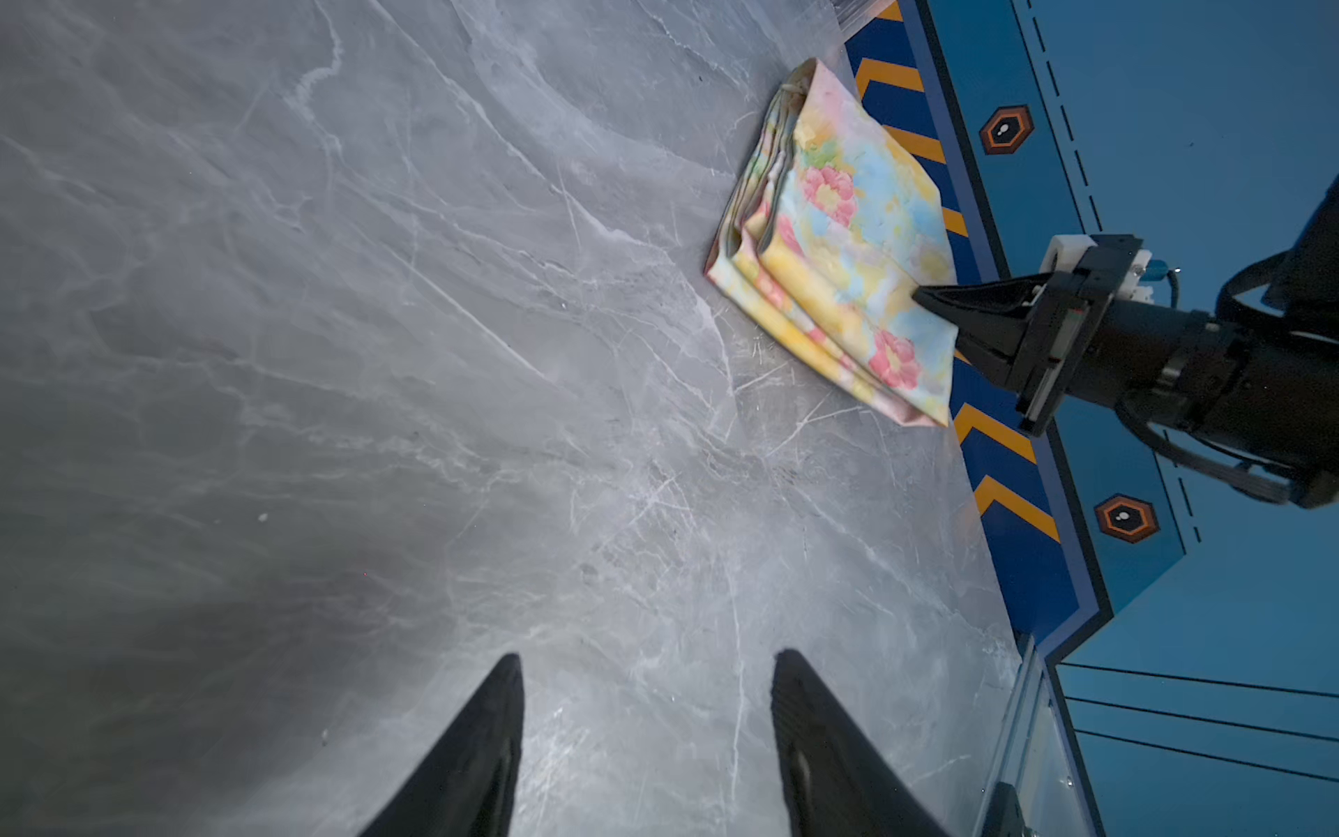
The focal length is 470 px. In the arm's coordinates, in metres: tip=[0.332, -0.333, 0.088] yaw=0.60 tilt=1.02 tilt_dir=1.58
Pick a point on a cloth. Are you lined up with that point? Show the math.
Cloth: at (830, 236)
Where the gripper would land if lowered vertically: (491, 647)
Error right in the picture ≈ 0.187 m
Error up in the picture ≈ 0.213 m
Picture right, in the arm's axes = (cos(yaw), sin(yaw)) = (cos(0.60), sin(0.60)) = (0.825, 0.565)
Picture up, in the arm's axes = (-sin(yaw), cos(yaw)) = (-0.565, 0.825)
Move = error right × picture right + error up × picture up = 0.187 × (0.825, 0.565) + 0.213 × (-0.565, 0.825) = (0.034, 0.281) m
New position = tip + move = (0.332, -0.333) + (0.034, 0.281) = (0.366, -0.052) m
Distance to move = √(0.034² + 0.281²) = 0.283 m
Lined up (within 0.02 m)? 0.283 ≥ 0.02, so no
